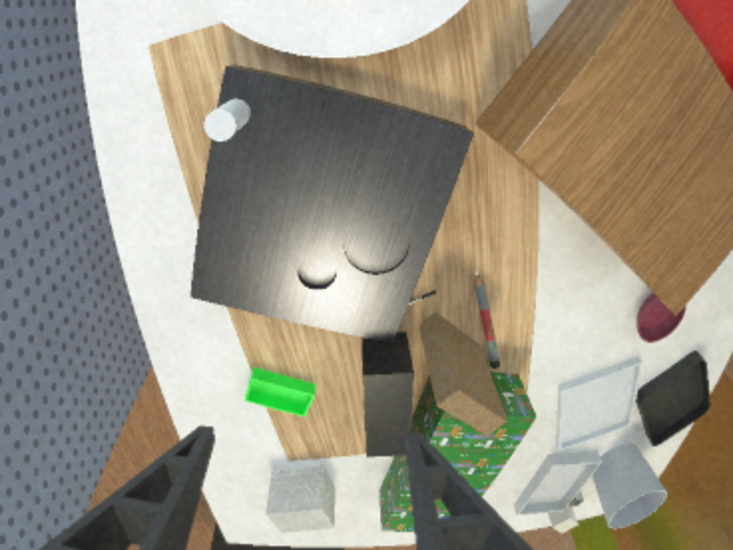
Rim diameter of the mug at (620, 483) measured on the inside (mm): 95 mm
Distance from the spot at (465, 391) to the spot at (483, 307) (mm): 104 mm
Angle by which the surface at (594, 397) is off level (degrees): 0°
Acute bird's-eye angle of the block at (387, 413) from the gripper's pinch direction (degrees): 86°
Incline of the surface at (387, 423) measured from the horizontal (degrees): 0°
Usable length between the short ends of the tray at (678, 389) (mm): 145 mm
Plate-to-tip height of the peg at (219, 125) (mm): 49 mm
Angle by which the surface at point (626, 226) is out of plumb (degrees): 90°
